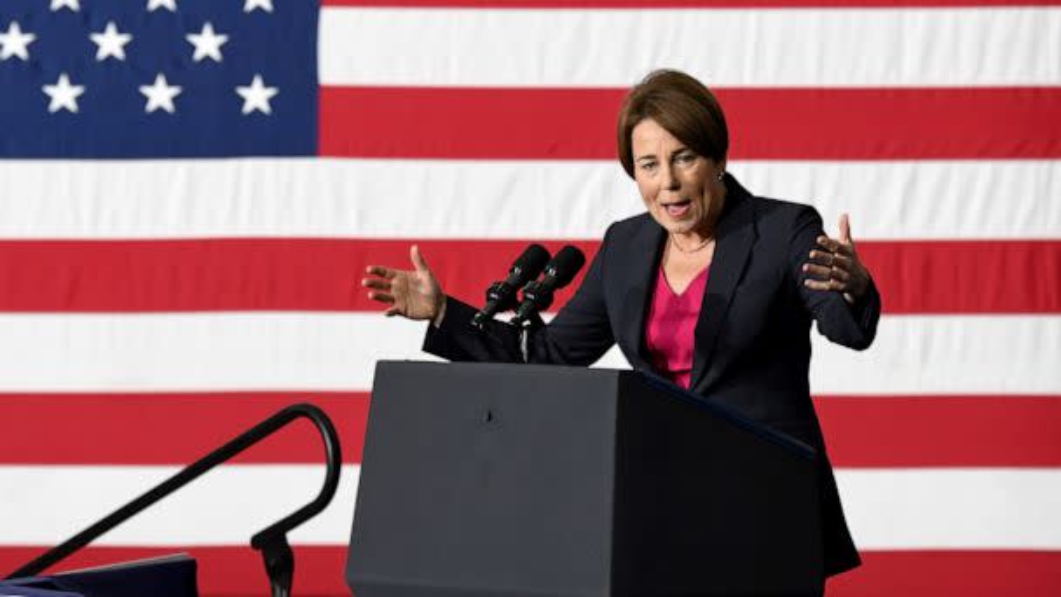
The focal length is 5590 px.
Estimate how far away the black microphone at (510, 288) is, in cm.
1011.9
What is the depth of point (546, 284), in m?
10.105
